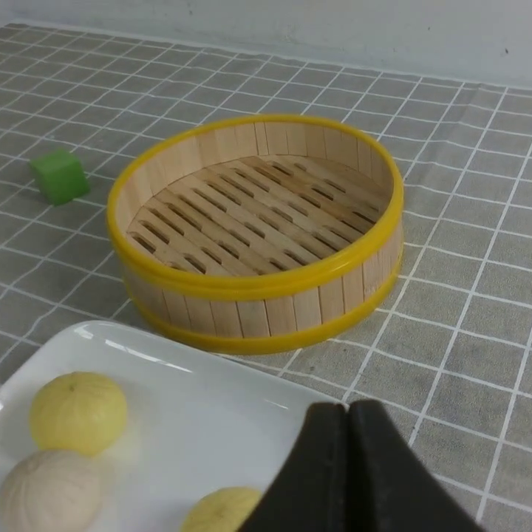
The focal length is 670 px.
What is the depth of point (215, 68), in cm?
85.6
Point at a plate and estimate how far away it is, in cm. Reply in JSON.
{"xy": [216, 412], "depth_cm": 42.8}
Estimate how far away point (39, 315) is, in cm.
51.9
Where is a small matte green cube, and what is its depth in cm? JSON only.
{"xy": [58, 176], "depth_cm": 61.5}
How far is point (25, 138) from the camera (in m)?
0.747
